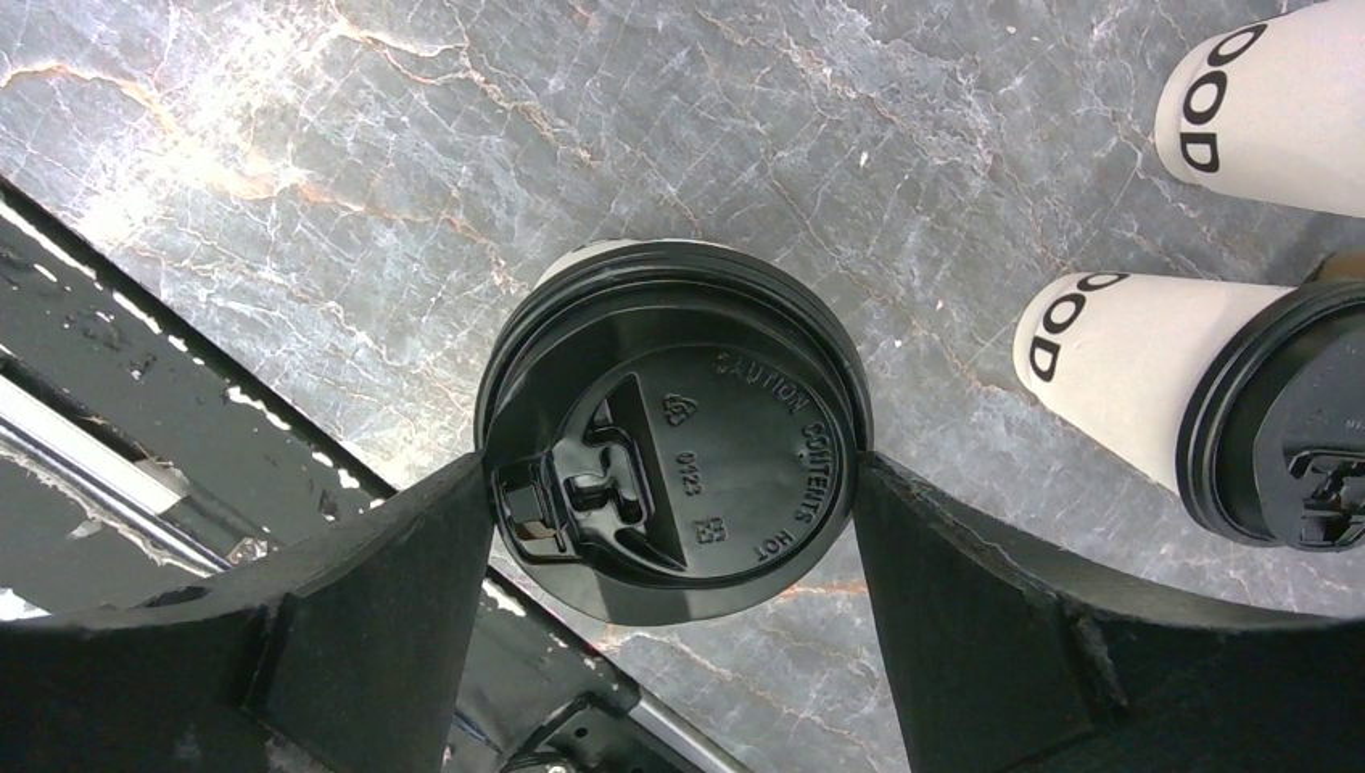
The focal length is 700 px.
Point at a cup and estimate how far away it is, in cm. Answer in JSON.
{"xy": [1191, 369], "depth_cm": 21.8}
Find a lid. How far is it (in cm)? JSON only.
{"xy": [675, 417], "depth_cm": 13.9}
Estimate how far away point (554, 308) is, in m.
0.136
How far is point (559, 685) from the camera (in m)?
0.322
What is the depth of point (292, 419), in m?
0.258
